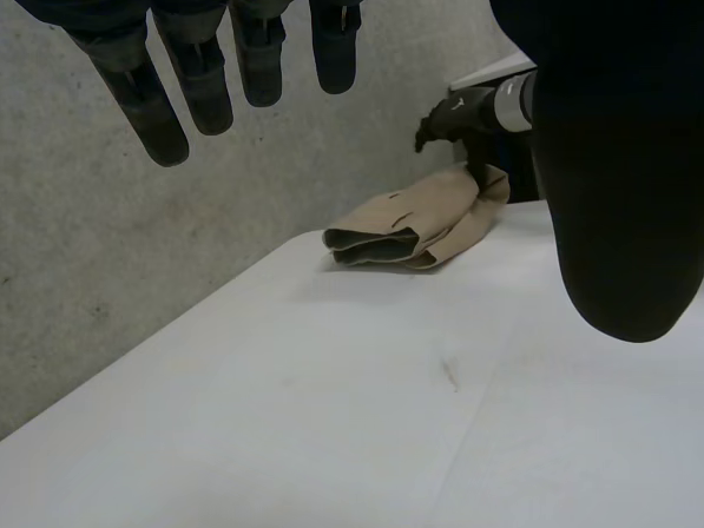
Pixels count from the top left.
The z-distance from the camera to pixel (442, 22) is 65.3 in.
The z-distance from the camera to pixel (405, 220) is 23.3 in.
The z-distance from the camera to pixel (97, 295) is 25.7 in.
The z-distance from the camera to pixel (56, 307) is 24.0 in.
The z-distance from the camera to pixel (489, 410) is 13.4 in.
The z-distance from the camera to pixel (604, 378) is 13.2 in.
